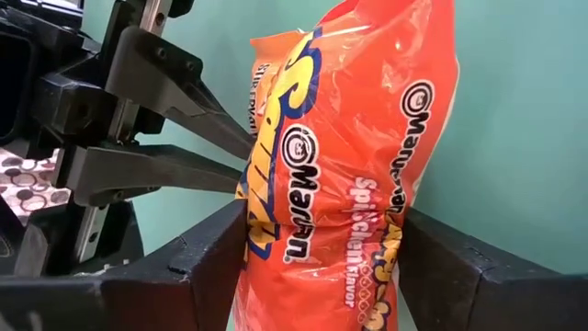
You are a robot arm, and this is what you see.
depth to point (165, 77) (m) = 0.143
farther item, point (436, 188) vs point (126, 148) = point (126, 148)
point (516, 214) distance from lens (m) = 0.085
point (328, 82) camera depth (m) = 0.072
point (539, 79) to point (165, 77) dist (m) = 0.142
point (126, 148) distance from point (437, 225) (m) = 0.138
range to point (539, 79) (m) = 0.080
point (437, 225) camera depth (m) = 0.084
